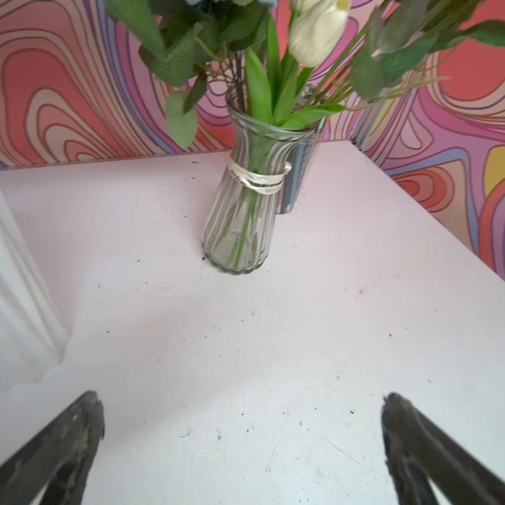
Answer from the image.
fingertips to the leaf @ (494, 32) (metres): 0.22
the cream tulip @ (317, 28) L/R of the fingertips: right
approach-axis distance from fingertips to the cream tulip @ (317, 28) (metres): 0.16
vertical error from the gripper axis to the cream tulip @ (317, 28), wrist view (metres; use signs: + is up): +0.12
